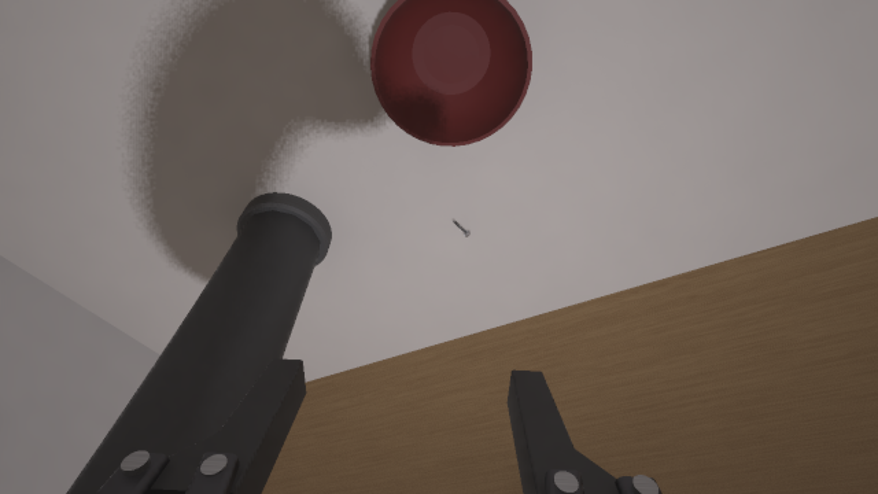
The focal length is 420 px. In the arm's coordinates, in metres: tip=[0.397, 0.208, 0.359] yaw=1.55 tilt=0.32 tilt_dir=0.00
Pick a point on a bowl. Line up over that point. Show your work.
Bowl: pixel (452, 67)
Where the gripper would land: (436, 66)
Offset right in the picture ≈ 0.012 m
Offset up in the picture ≈ -0.001 m
Picture right, in the arm's axes = (cos(yaw), sin(yaw)) = (cos(1.55), sin(1.55)) = (0.021, 1.000)
Picture up, in the arm's axes = (-sin(yaw), cos(yaw)) = (-1.000, 0.021)
Move = offset right × picture right + offset up × picture up = 0.012 × (0.021, 1.000) + (-0.001) × (-1.000, 0.021) = (0.001, 0.012) m
Goal = tip + move = (0.397, 0.208) + (0.001, 0.012) = (0.398, 0.220) m
Distance to move = √(0.001² + 0.012²) = 0.012 m
Lined up before the move (within 0.02 m)? 0.012 < 0.02, so yes
